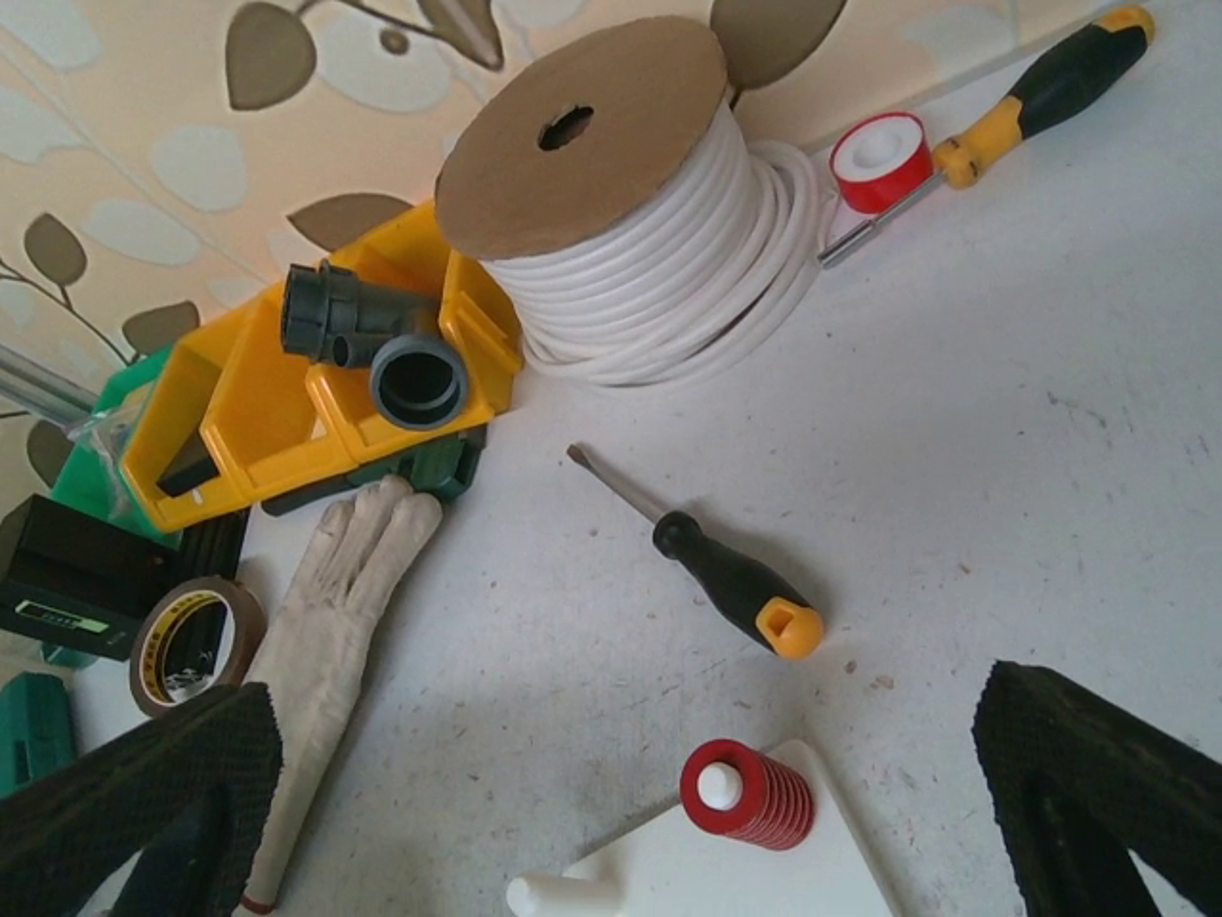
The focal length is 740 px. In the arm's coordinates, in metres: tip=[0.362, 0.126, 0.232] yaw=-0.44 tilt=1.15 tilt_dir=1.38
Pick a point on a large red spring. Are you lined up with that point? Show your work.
Large red spring: at (739, 793)
Where the gripper would land, going straight down: (946, 879)
Offset right in the image ≈ -0.045 m
Offset up in the image ≈ 0.021 m
Image right, in the arm's axes = (cos(yaw), sin(yaw)) = (cos(-0.44), sin(-0.44)) = (0.905, -0.426)
Image up, in the arm's axes = (-sin(yaw), cos(yaw)) = (0.426, 0.905)
Move = offset right × image right + offset up × image up = -0.045 × (0.905, -0.426) + 0.021 × (0.426, 0.905) = (-0.032, 0.038) m
Goal = tip + move = (0.362, 0.126) + (-0.032, 0.038) = (0.330, 0.164) m
Distance to move = √((-0.032)² + 0.038²) = 0.050 m
Lined up (within 0.02 m)? 0.050 ≥ 0.02, so no
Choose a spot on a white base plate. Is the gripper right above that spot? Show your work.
White base plate: at (676, 870)
Where the gripper would land, going straight down: (946, 879)
Offset right in the image ≈ -0.098 m
Offset up in the image ≈ 0.008 m
Image right, in the arm's axes = (cos(yaw), sin(yaw)) = (cos(-0.44), sin(-0.44)) = (0.905, -0.426)
Image up, in the arm's axes = (-sin(yaw), cos(yaw)) = (0.426, 0.905)
Move = offset right × image right + offset up × image up = -0.098 × (0.905, -0.426) + 0.008 × (0.426, 0.905) = (-0.085, 0.049) m
Goal = tip + move = (0.362, 0.126) + (-0.085, 0.049) = (0.277, 0.175) m
Distance to move = √((-0.085)² + 0.049²) = 0.098 m
Lined up (within 0.02 m)? 0.098 ≥ 0.02, so no
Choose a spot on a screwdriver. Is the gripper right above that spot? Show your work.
Screwdriver: at (745, 587)
Where the gripper would land, going straight down: (946, 879)
Offset right in the image ≈ -0.049 m
Offset up in the image ≈ 0.109 m
Image right, in the arm's axes = (cos(yaw), sin(yaw)) = (cos(-0.44), sin(-0.44)) = (0.905, -0.426)
Image up, in the arm's axes = (-sin(yaw), cos(yaw)) = (0.426, 0.905)
Move = offset right × image right + offset up × image up = -0.049 × (0.905, -0.426) + 0.109 × (0.426, 0.905) = (0.002, 0.120) m
Goal = tip + move = (0.362, 0.126) + (0.002, 0.120) = (0.364, 0.246) m
Distance to move = √(0.002² + 0.120²) = 0.120 m
Lined up (within 0.02 m)? 0.120 ≥ 0.02, so no
